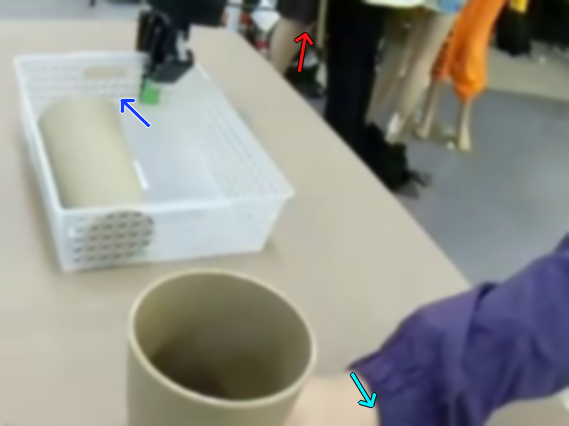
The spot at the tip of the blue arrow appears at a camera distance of 78 centimeters.
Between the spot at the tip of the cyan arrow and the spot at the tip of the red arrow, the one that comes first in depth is the spot at the tip of the cyan arrow.
